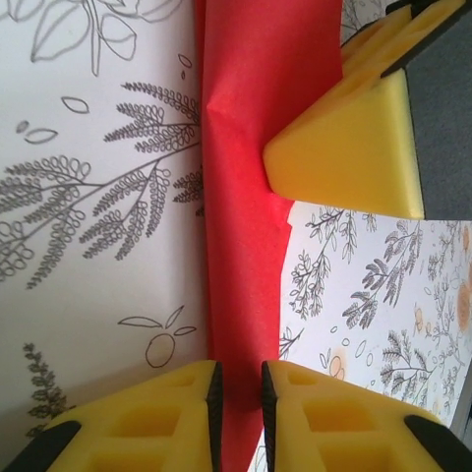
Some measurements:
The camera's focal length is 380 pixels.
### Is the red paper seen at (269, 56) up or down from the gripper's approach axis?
Up

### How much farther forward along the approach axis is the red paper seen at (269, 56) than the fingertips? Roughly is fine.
About 4 cm

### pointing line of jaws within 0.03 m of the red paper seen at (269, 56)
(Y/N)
N

